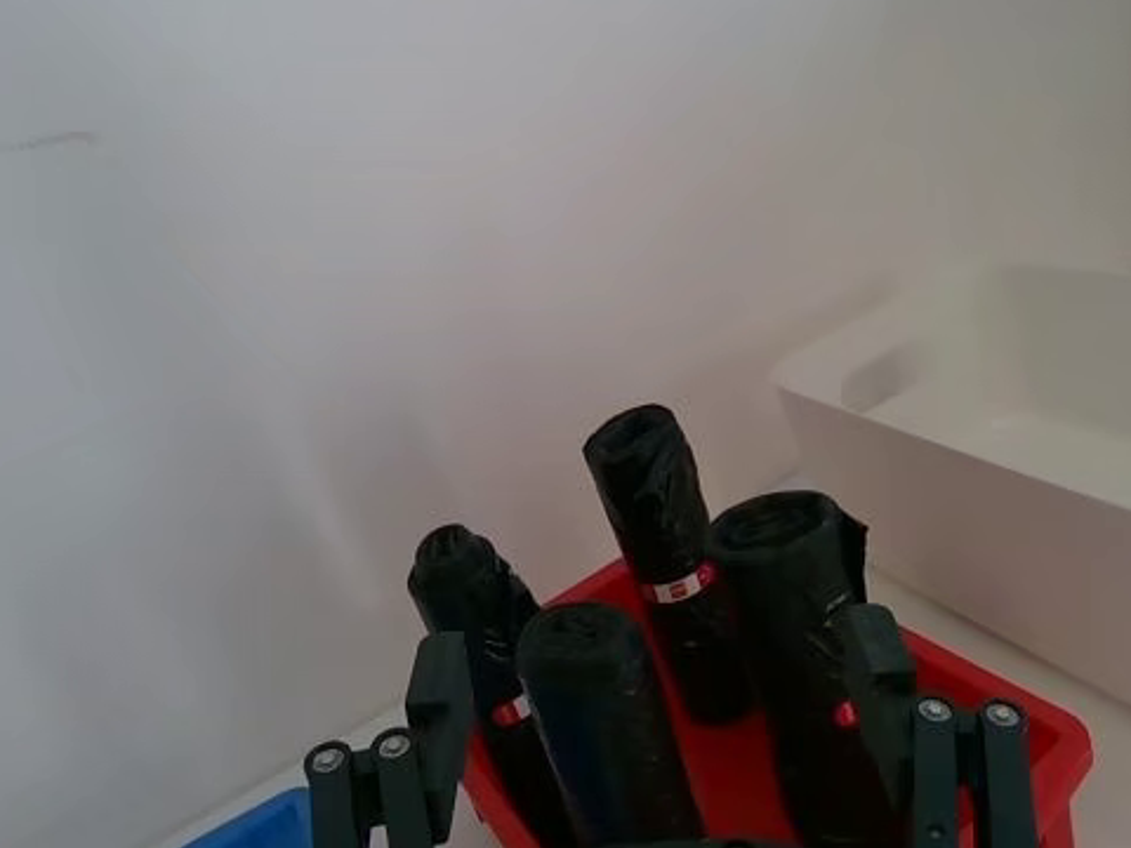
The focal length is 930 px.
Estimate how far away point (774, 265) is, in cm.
62.1
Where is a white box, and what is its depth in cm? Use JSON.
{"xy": [1115, 465], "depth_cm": 54.7}
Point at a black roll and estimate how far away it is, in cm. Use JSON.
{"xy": [639, 458], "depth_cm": 39.4}
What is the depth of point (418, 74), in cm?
48.9
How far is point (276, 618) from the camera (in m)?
0.499
